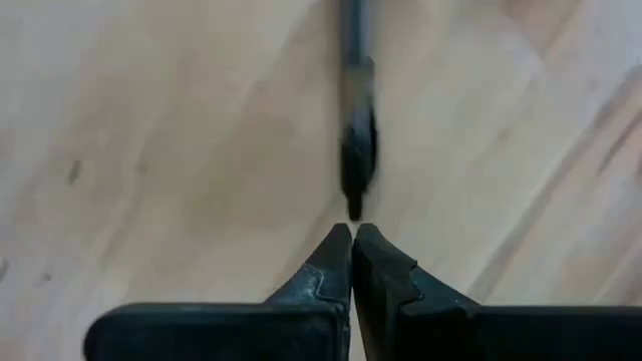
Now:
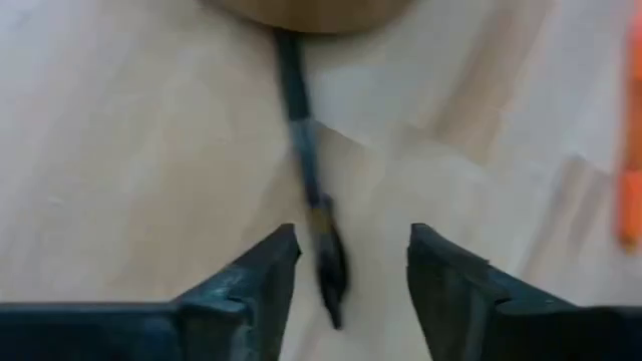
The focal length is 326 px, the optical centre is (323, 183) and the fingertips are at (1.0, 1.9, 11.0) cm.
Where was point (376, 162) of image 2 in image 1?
[430, 34]
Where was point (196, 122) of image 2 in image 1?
out of view
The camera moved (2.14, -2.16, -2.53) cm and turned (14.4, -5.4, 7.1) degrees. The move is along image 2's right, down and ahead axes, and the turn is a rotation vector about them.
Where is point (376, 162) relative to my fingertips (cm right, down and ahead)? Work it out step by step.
In image 1: (430, 34)
Lens distortion: small
Corrected for the turn = (430, 34) rotated by (-14.4, 5.4, -7.1) degrees = (441, 108)
Disparity in x = 441 − 376 = 65 px
Pixels from centre = 441 − 323 = 118 px
Depth = (focal length × move right − pixels from centre × move ahead) / disparity = (326 × 2.14 − 118 × (-2.53)) / 65 = (697.64 − (-298.54)) / 65 = 996.18 / 65 = 15.3 cm
Right of the camera = (x − centre x) × depth / focal length = (376 − 323) × 15.3 / 326 = 2.5 cm
Down from the camera = (y − centre y) × depth / focal length = (162 − 183) × 15.3 / 326 = -1.0 cm
From the fingertips = (right, down, depth) − fingertips = (2.5, -1.0, 15.3) − (1.0, 1.9, 11.0) = (1.5, -2.9, 4.3) cm
Between the fingers? no
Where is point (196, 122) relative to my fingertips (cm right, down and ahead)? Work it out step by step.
In image 1: out of view, so can't triangulate
Estimated depth ≈ 13.2 cm
Right of the camera = (x − centre x) × depth / focal length = (196 − 323) × 13.2 / 326 = -5.1 cm
Down from the camera = (y − centre y) × depth / focal length = (122 − 183) × 13.2 / 326 = -2.5 cm
From the fingertips = (right, down, depth) − fingertips = (-5.1, -2.5, 13.2) − (1.0, 1.9, 11.0) = (-6.1, -4.4, 2.2) cm
Between the fingers? no
